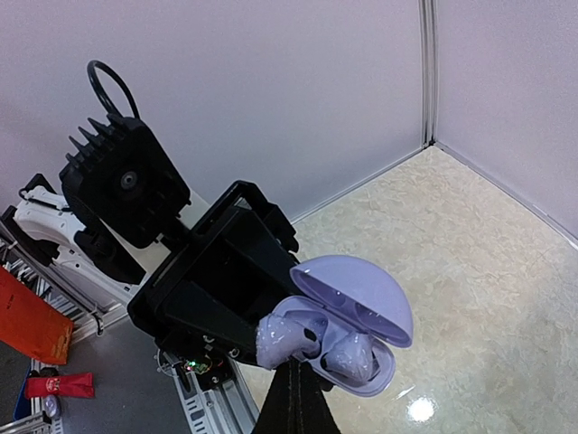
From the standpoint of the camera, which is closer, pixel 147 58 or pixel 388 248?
pixel 147 58

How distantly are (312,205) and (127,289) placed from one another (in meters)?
0.492

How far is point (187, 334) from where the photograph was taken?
0.514ft

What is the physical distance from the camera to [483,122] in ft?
2.050

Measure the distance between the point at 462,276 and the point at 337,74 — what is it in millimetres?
476

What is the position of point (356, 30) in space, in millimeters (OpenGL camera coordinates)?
(137, 386, -553)

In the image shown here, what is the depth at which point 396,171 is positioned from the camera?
2.479ft

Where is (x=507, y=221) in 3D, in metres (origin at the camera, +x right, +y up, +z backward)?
(0.478, -0.014, -0.564)

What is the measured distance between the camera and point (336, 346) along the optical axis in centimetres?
9.1

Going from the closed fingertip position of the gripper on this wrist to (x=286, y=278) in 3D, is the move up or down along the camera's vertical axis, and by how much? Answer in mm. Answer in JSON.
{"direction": "up", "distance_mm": 26}

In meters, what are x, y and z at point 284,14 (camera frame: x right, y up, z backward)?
(-0.010, 0.362, -0.476)

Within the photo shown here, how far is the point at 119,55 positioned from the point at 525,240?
32.90 inches

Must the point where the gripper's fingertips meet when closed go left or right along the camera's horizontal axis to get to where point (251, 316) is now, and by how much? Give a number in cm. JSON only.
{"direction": "left", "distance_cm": 2.4}

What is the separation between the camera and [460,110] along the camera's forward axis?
26.66 inches

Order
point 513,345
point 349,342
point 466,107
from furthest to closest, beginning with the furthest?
point 466,107, point 513,345, point 349,342

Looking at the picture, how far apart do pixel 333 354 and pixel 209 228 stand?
103mm

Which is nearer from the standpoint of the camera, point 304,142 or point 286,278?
point 286,278

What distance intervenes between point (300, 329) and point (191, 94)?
1.631 ft

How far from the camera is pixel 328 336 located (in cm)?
9.5

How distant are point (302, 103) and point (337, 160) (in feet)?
0.610

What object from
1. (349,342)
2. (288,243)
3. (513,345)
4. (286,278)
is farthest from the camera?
(513,345)

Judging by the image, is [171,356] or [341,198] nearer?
[171,356]

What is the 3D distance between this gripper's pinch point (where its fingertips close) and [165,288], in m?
0.078

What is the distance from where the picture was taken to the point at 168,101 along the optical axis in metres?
0.476

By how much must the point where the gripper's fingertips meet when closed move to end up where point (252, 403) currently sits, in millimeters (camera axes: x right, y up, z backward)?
(-64, -260, -353)

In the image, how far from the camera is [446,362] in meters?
0.418

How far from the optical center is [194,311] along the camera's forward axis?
128mm
